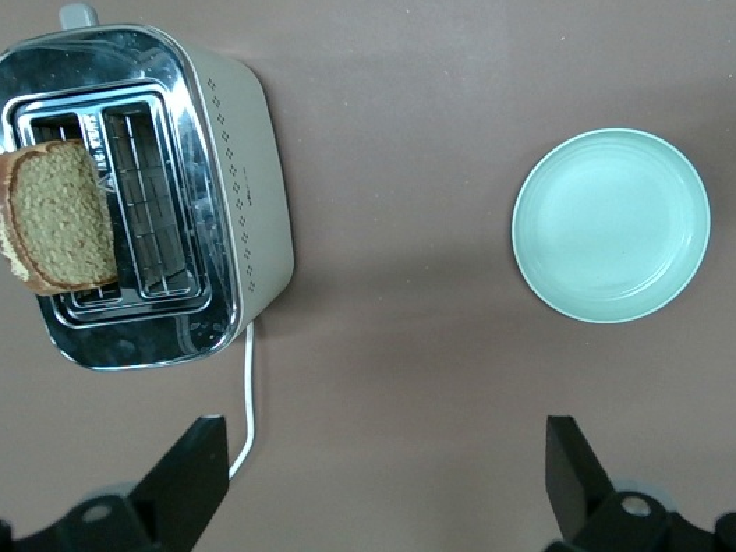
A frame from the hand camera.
Prompt: Starting your eye at the bread slice at x=45, y=200 in the image and moving it to the toaster at x=169, y=116, does your gaze move left or right?
Response: right

Prompt: Would a coin placed midway between the bread slice at x=45, y=200 and the toaster at x=169, y=116 be on the left of the toaster at x=169, y=116 in the photo?
Response: yes

